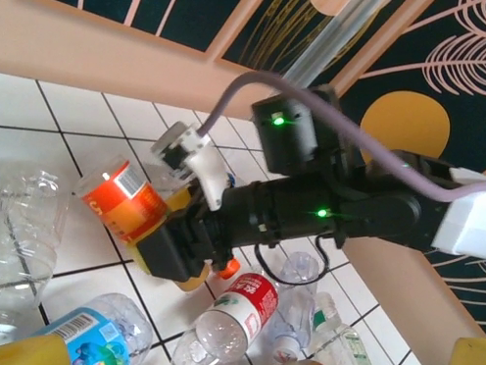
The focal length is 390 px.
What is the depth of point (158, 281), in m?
0.45
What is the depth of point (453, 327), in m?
0.75
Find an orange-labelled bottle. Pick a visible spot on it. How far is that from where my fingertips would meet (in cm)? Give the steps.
Where the fingertips would meet: pixel (259, 355), depth ≈ 9.4 cm
Orange-labelled bottle: pixel (125, 200), depth ≈ 34.8 cm
Forward = object depth - fingertip depth = 34.8 - 9.4 = 25.4 cm
Right of the fingertips ≈ -11.6 cm
Down from the fingertips ≈ -4.6 cm
Straight-line distance = √(forward² + right² + down²) = √(25.4² + (-11.6)² + (-4.6)²) = 28.3 cm
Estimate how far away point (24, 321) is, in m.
0.33
